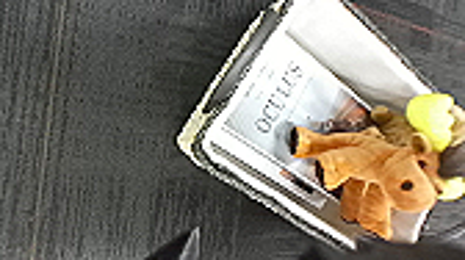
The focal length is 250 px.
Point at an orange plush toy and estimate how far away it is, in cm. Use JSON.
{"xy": [386, 172], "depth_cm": 29.2}
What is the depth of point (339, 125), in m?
0.412
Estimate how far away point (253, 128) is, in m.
0.368
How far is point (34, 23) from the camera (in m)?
0.368
